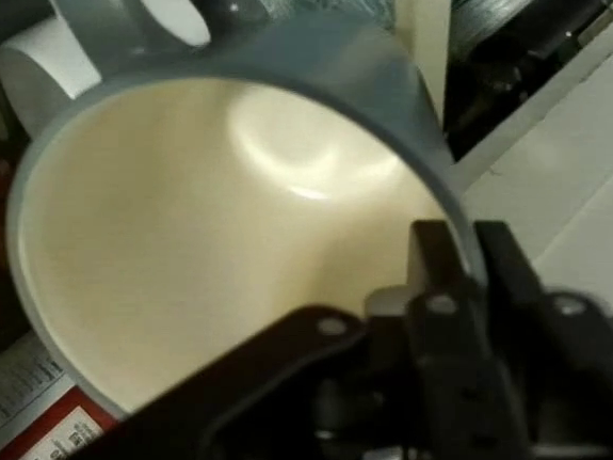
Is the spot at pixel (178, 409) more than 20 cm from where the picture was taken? no
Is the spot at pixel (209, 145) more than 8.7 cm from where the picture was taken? yes
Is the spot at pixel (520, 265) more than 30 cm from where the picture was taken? no
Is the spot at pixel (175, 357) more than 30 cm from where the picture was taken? no
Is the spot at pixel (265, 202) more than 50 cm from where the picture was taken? no
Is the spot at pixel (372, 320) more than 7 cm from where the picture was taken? yes
